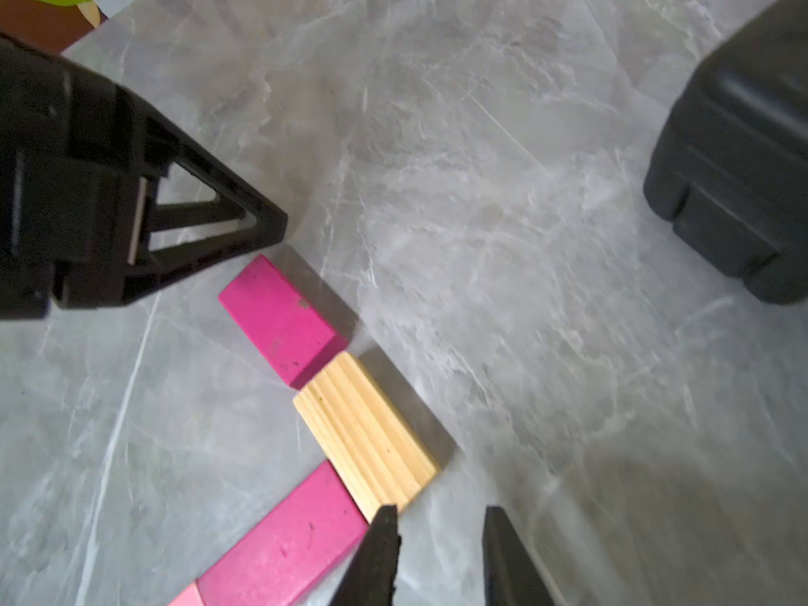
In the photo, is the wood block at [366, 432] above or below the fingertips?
The wood block at [366, 432] appears above the fingertips in the photo.
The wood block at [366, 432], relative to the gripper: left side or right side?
Measured against the claw, the wood block at [366, 432] lies left.
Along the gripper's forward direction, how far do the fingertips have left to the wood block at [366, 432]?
Only counting the approach direction, the wood block at [366, 432] is forward of the fingertip plane by 43 mm.
